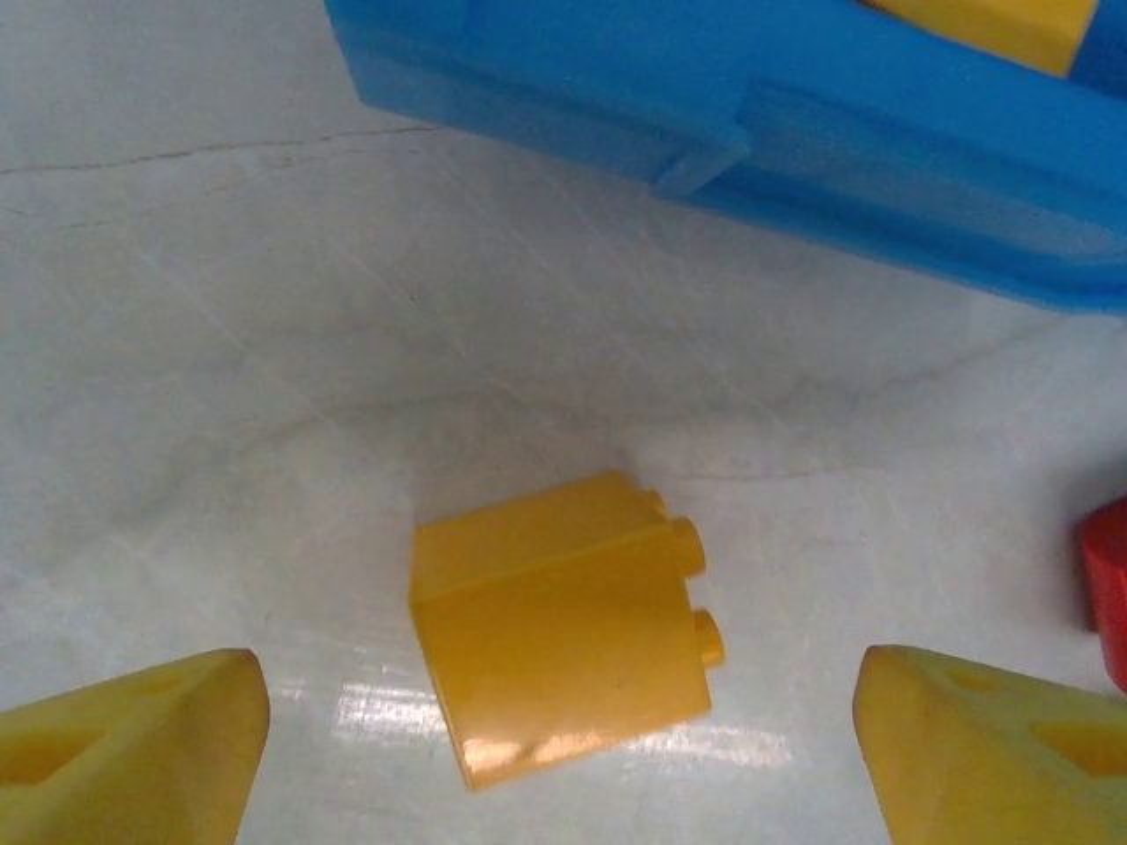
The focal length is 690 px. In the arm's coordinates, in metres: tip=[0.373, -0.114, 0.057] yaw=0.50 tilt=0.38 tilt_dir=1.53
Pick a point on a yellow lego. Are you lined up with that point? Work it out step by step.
Yellow lego: pixel (559, 627)
Where the gripper would land: (551, 667)
Offset right in the picture ~ 0.001 m
Offset up in the picture ~ 0.006 m
Picture right, in the arm's axes = (cos(yaw), sin(yaw)) = (cos(0.50), sin(0.50)) = (0.878, 0.479)
Picture up, in the arm's axes = (-sin(yaw), cos(yaw)) = (-0.479, 0.878)
Move = offset right * picture right + offset up * picture up = 0.001 * (0.878, 0.479) + 0.006 * (-0.479, 0.878) = (-0.002, 0.006) m
New position = tip + move = (0.373, -0.114) + (-0.002, 0.006) = (0.371, -0.108) m
Distance to move = sqrt((-0.002)**2 + 0.006**2) = 0.006 m
Lined up (within 0.02 m)? 0.006 < 0.02, so yes
